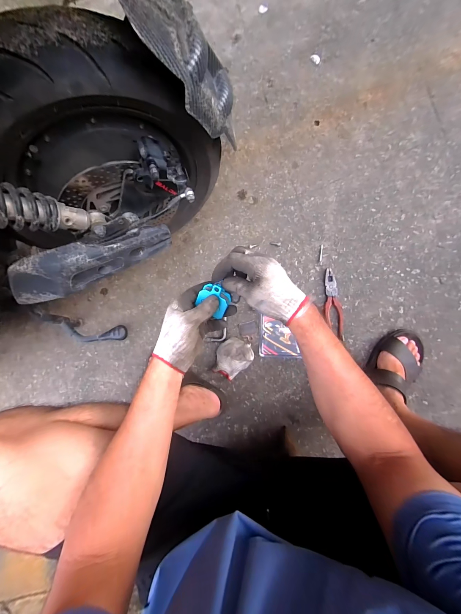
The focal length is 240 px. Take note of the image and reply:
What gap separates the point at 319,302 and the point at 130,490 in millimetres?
577

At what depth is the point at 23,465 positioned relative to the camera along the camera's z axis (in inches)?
10.79

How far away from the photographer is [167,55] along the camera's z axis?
265 mm

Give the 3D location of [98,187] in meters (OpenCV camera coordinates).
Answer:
(-0.215, -0.195, 0.386)

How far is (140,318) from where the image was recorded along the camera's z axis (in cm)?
73.0

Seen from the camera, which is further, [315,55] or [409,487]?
[315,55]

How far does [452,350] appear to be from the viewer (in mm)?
611

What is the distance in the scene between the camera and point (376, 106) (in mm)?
688

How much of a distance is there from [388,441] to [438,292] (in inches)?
20.92

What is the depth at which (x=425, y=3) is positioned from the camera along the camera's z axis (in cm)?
69.7

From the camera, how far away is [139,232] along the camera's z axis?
411 mm

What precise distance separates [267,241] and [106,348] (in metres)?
0.593

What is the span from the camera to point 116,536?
10.12 inches

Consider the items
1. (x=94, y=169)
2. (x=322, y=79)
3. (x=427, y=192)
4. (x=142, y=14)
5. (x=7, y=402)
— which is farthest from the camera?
(x=7, y=402)

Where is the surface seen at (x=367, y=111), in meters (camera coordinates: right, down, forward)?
(0.401, -0.574, 0.693)

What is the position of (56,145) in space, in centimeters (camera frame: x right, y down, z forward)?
(-25.6, -23.7, 34.7)

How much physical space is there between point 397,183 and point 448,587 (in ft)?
2.606

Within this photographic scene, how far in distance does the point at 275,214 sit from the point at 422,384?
0.602m

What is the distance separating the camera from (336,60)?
0.724 m

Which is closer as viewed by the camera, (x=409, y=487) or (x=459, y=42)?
(x=409, y=487)

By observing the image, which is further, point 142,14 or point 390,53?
point 390,53

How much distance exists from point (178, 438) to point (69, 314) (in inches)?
24.02

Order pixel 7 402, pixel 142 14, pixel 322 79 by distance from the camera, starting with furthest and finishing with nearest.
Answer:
1. pixel 7 402
2. pixel 322 79
3. pixel 142 14
